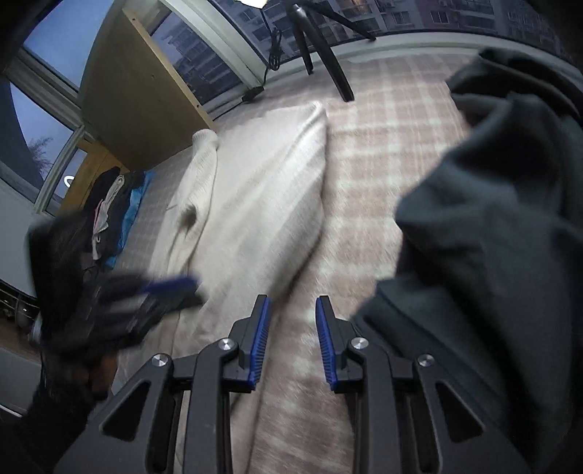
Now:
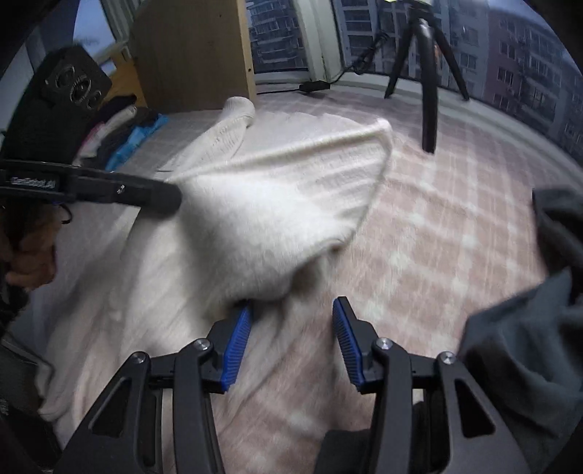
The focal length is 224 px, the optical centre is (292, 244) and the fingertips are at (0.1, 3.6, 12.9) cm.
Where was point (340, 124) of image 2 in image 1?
[280, 114]
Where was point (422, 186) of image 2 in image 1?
[347, 129]
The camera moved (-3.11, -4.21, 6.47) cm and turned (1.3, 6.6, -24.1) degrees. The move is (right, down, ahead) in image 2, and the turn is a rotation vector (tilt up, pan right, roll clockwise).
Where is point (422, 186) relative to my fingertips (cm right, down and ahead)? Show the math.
Same point in image 1: (347, 129)
Lens distortion: too large to triangulate
Depth by eye ~ 16.9 cm
Right of the camera ~ 11.4 cm
Down from the camera ~ -5.1 cm
Offset = (right, down, depth) - fingertips = (11.4, -5.1, 16.9) - (0.1, 3.6, 12.9) = (11.3, -8.7, 4.0) cm
Is that point where the fingertips would close? no
